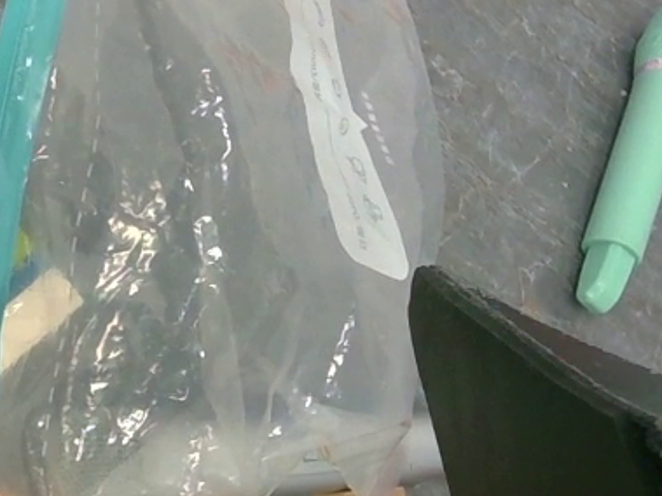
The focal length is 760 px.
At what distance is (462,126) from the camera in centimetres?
45.8

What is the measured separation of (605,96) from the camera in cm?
52.3

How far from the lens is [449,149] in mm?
448

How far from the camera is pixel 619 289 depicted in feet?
1.467

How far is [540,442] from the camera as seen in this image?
10.0 cm

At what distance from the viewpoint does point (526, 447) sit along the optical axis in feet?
0.344

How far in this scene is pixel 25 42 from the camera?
14.7 cm

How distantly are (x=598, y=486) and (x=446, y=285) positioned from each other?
5.4 centimetres

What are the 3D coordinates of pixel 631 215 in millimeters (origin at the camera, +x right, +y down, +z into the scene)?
(166, -19, 458)

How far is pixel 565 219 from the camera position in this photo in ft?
1.561

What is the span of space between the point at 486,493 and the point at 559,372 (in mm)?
31

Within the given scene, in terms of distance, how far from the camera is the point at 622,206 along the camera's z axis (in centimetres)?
45.9

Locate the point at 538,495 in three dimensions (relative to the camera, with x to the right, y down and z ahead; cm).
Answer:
(2.5, 3.0, 10.2)

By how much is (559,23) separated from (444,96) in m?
0.123

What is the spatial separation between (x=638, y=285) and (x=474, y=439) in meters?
0.400

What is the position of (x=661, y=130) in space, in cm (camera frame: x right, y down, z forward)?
(19.4, -7.2, 48.6)
